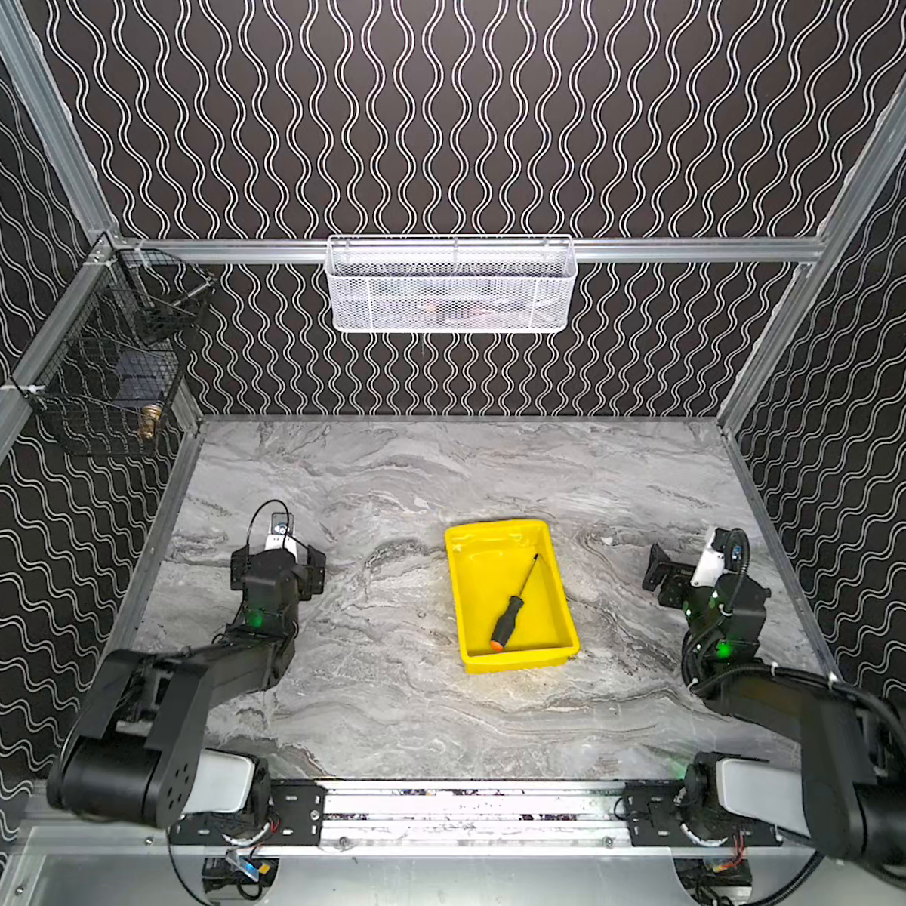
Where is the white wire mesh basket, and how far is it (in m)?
(461, 285), 0.614 m
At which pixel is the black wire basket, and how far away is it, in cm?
(109, 380), 95.8 cm
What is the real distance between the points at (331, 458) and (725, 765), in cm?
83.6
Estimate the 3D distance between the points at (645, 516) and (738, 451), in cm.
34.8
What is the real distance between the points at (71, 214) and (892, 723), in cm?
120.4
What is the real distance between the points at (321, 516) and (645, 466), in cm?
66.6
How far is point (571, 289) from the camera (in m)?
0.895
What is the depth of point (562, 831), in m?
0.753
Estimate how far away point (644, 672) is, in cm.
88.7
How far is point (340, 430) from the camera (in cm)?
120.9
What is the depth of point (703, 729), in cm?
83.3
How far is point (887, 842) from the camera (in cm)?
42.0
